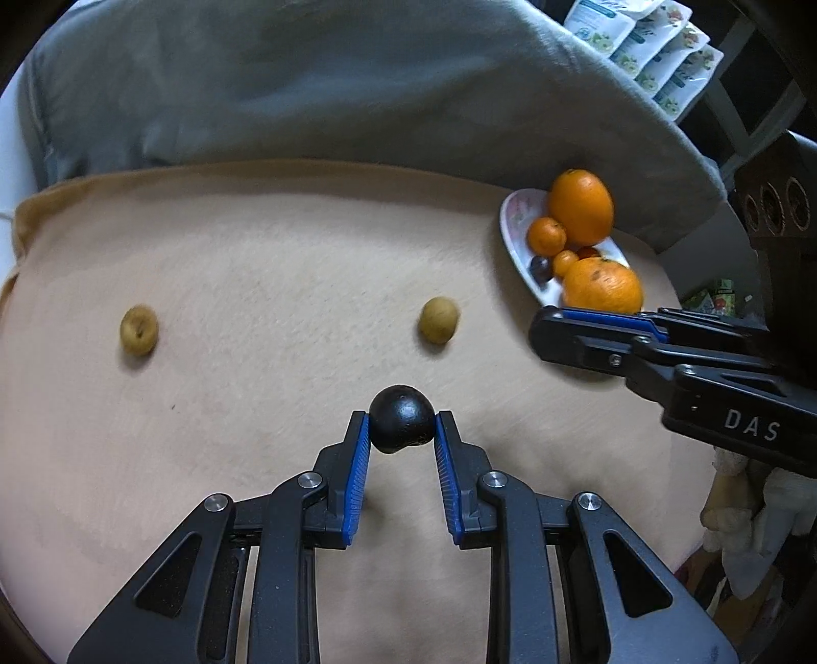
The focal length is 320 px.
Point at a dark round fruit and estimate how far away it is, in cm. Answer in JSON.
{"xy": [401, 418], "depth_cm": 11.1}
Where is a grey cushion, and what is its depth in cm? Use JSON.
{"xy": [332, 86], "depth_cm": 14.8}
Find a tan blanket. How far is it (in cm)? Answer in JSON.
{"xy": [255, 285], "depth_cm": 18.4}
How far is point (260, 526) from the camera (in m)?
0.063
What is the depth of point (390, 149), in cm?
19.9
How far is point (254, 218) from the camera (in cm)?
20.2
